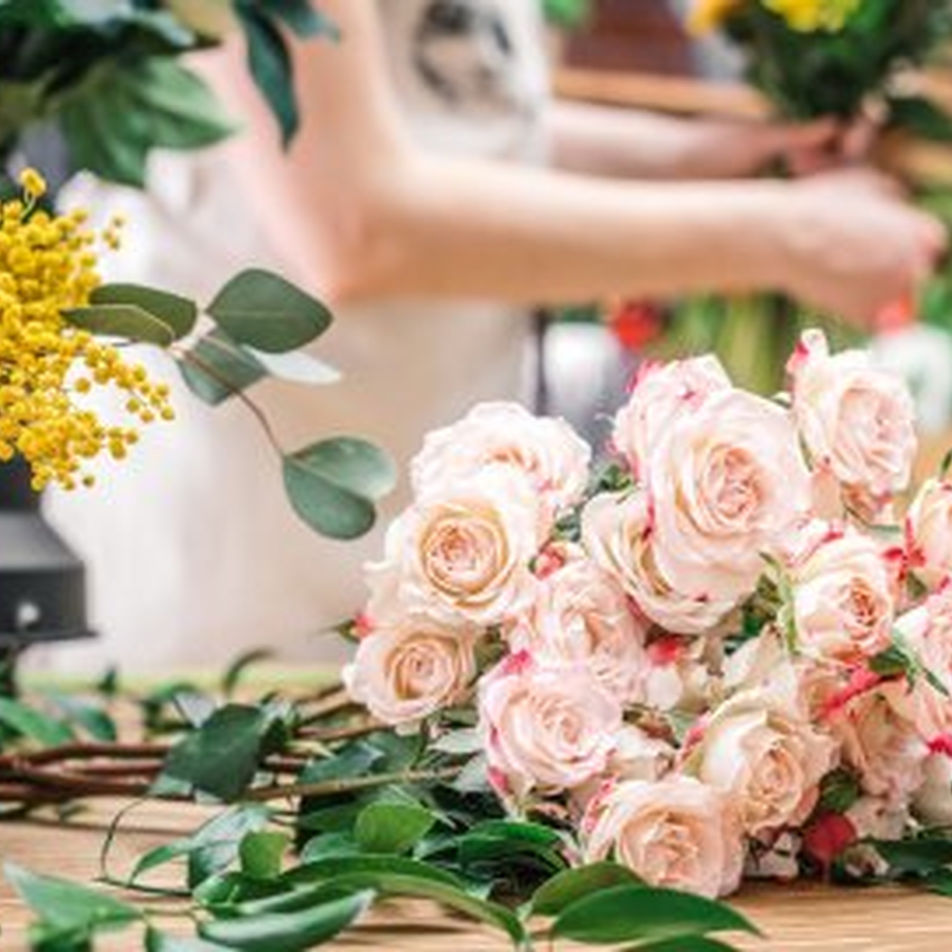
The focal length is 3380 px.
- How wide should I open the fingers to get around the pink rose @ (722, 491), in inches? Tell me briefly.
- The pink rose @ (722, 491) is roughly 2.8 inches across.
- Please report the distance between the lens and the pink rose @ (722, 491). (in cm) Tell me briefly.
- The pink rose @ (722, 491) lies at roughly 115.6 centimeters from the camera.
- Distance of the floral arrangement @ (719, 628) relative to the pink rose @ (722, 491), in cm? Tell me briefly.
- Going straight from the pink rose @ (722, 491) to the floral arrangement @ (719, 628) covers 5.7 centimeters.
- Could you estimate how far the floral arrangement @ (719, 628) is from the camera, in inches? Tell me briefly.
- The estimated depth of the floral arrangement @ (719, 628) from the camera is 46.7 inches.
